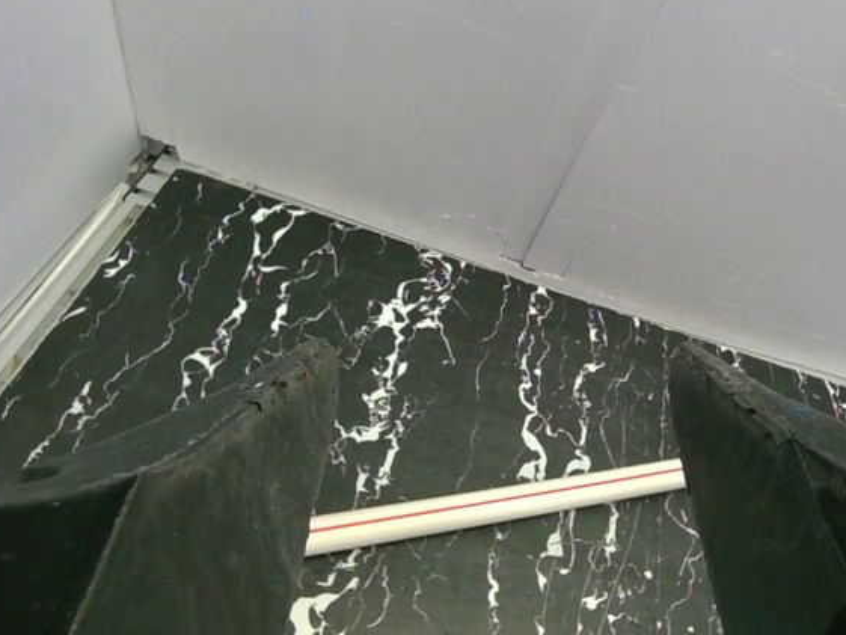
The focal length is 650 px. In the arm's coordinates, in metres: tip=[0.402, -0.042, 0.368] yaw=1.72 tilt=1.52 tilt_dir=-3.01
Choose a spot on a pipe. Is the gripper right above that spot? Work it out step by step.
Pipe: pixel (392, 522)
Where the gripper would land: (349, 624)
Gap right in the image ≈ 0.019 m
Gap up in the image ≈ 0.063 m
Image right, in the arm's axes = (cos(yaw), sin(yaw)) = (cos(1.72), sin(1.72)) = (-0.149, 0.989)
Image up, in the arm's axes = (-sin(yaw), cos(yaw)) = (-0.989, -0.149)
Move = gap right × image right + gap up × image up = 0.019 × (-0.149, 0.989) + 0.063 × (-0.989, -0.149) = (-0.065, 0.009) m
New position = tip + move = (0.402, -0.042) + (-0.065, 0.009) = (0.337, -0.033) m
Length of the move = √((-0.065)² + 0.009²) = 0.066 m
Lined up (within 0.02 m)? 0.066 ≥ 0.02, so no
